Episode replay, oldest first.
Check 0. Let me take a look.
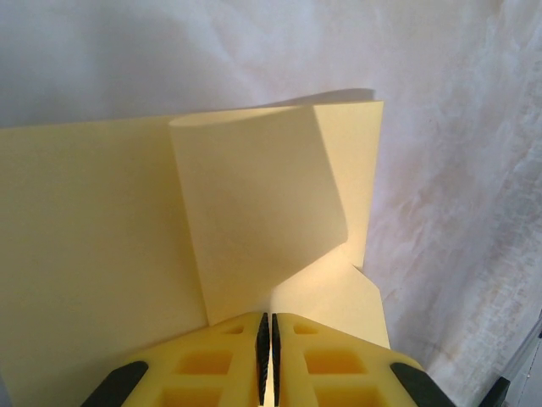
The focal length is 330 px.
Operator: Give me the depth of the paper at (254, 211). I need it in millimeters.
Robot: about 80 millimetres
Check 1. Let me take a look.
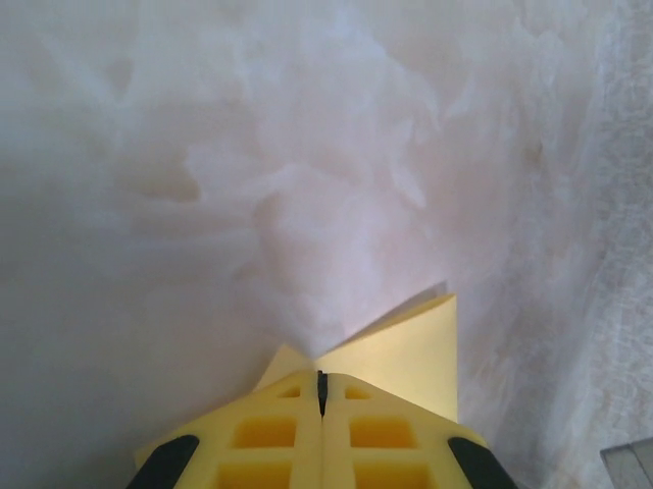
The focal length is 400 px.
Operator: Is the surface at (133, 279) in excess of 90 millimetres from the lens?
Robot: no
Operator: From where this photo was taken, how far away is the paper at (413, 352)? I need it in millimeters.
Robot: about 122 millimetres
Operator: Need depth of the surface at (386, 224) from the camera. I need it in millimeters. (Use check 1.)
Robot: about 109 millimetres
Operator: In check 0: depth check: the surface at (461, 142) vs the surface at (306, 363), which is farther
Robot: the surface at (461, 142)
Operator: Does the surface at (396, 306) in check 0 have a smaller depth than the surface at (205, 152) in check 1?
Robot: no
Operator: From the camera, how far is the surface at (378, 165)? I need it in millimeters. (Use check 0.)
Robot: about 110 millimetres
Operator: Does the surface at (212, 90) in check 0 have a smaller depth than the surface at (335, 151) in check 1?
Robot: yes
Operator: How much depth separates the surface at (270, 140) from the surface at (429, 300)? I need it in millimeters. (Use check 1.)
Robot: about 42 millimetres
